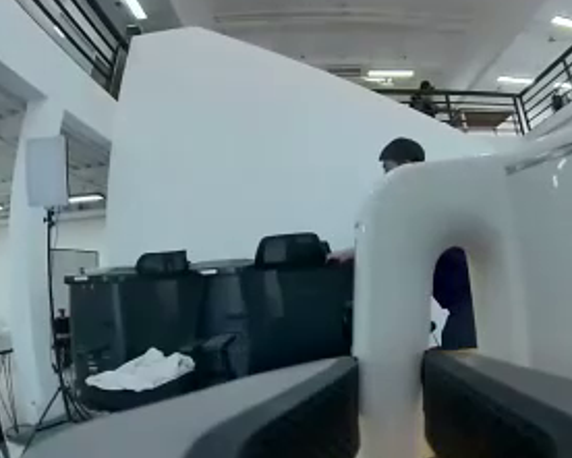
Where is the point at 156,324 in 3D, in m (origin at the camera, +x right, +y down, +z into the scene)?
(-0.876, 0.628, 2.120)

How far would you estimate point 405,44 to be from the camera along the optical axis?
6638 millimetres

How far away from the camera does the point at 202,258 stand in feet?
10.014

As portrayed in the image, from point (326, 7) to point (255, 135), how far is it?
4.743 meters

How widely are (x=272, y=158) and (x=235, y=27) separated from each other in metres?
5.205

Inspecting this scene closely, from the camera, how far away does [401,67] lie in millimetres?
7401

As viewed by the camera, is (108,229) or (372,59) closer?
(108,229)

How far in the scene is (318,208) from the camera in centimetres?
298.4

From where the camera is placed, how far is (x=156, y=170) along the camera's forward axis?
318.7 centimetres

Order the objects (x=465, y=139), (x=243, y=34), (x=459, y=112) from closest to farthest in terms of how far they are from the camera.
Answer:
(x=465, y=139) < (x=459, y=112) < (x=243, y=34)

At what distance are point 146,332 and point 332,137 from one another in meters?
2.319

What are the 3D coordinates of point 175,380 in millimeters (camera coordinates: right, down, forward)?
(-605, 780, 1623)

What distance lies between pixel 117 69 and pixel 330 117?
280.0 cm

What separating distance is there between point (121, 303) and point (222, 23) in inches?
255.92

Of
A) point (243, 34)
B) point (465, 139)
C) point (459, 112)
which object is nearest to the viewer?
point (465, 139)

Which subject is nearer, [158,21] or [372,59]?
[158,21]

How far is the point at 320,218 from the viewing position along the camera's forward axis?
9.752 ft

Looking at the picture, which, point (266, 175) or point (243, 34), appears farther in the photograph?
point (243, 34)

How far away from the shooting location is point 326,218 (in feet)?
9.733

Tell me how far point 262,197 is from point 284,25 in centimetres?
540.7

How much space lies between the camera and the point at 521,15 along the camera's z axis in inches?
162.46

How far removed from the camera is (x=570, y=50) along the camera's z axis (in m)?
2.999

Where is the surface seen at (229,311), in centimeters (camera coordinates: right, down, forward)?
(-38.4, 54.3, 212.3)
